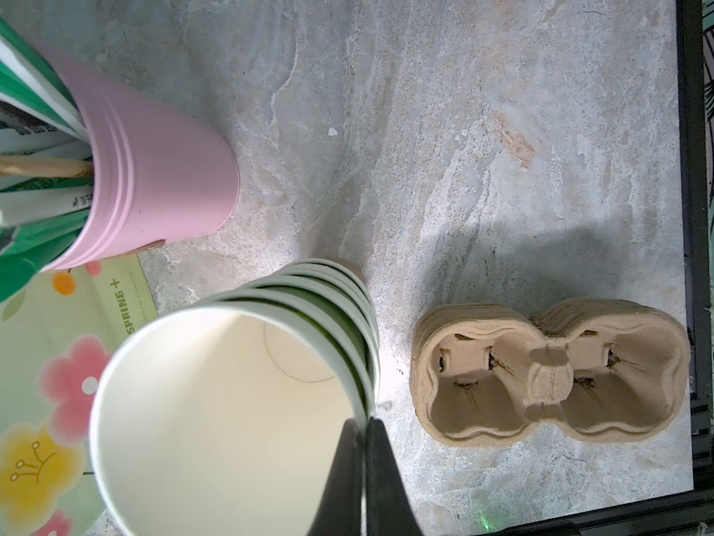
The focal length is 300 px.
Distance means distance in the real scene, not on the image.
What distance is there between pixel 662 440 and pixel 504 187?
32.6 centimetres

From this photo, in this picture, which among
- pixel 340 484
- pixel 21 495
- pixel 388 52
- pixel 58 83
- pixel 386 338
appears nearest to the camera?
pixel 340 484

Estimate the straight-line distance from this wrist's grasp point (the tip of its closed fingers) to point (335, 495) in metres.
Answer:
0.029

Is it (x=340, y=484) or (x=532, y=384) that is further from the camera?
(x=532, y=384)

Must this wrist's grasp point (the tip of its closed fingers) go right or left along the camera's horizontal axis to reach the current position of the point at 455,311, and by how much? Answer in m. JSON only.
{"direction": "right", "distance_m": 0.082}

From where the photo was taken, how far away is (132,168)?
0.157 meters

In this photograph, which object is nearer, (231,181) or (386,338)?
(231,181)

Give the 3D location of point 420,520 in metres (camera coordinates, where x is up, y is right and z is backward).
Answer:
(-0.050, 0.013, -0.064)

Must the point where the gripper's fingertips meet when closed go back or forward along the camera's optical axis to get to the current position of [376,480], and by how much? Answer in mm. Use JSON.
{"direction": "back", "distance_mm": 23}

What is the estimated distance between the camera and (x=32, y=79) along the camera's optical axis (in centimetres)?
11.3

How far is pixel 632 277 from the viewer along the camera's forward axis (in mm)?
298

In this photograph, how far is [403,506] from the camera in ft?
0.219

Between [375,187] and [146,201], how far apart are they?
0.602ft

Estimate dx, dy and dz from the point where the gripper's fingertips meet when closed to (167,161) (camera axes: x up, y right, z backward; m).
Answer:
(0.110, -0.117, -0.091)

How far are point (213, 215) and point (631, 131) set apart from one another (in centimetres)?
38.6

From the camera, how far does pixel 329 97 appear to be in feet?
0.900

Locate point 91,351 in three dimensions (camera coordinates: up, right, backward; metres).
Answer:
(-0.060, -0.204, -0.238)

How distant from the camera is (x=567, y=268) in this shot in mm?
298

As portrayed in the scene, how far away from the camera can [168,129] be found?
0.193 metres

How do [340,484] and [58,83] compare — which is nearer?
[340,484]

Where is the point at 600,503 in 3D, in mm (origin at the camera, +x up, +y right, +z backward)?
(-258, 286, -350)

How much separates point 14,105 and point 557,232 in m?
0.390

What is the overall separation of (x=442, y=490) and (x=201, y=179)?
0.392m

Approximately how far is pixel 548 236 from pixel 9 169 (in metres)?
0.354

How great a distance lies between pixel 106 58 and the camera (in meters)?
0.274

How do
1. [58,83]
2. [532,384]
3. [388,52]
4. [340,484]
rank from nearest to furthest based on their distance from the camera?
[340,484]
[58,83]
[532,384]
[388,52]

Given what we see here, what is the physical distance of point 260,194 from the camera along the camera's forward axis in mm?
293
